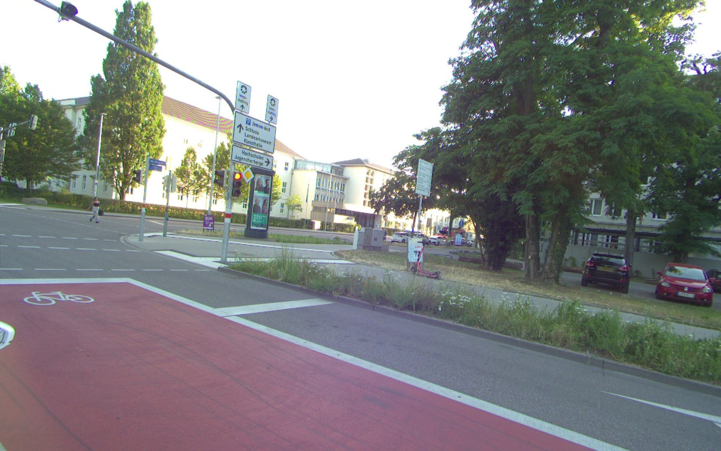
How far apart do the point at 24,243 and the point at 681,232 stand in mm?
34883

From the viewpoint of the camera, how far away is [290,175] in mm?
76074

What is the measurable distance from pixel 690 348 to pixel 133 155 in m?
45.0

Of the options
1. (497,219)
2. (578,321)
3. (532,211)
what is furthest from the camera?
(497,219)

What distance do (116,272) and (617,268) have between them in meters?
18.6

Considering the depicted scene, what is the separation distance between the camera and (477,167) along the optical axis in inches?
657

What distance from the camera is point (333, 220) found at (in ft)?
212

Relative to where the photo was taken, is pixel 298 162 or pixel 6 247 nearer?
pixel 6 247

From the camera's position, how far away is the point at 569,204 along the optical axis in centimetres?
1395

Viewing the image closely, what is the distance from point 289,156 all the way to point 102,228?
56499 millimetres

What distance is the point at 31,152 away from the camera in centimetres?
3495

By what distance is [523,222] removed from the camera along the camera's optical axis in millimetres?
19671

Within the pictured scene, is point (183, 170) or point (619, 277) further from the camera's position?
point (183, 170)

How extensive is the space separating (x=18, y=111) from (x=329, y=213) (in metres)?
41.0

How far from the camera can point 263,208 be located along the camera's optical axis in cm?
2414

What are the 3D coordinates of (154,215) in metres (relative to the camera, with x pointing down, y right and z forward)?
(-2.03, -21.72, 38.71)

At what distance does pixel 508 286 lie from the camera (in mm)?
12040

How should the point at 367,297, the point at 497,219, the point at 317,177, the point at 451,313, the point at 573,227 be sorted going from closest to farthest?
1. the point at 451,313
2. the point at 367,297
3. the point at 573,227
4. the point at 497,219
5. the point at 317,177

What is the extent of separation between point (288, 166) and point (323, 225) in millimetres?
22423

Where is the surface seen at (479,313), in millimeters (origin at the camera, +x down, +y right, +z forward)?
(1512, 2382, 7509)

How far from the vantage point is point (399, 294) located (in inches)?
317

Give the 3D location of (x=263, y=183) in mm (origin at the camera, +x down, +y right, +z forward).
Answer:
(-3250, -6405, 24026)
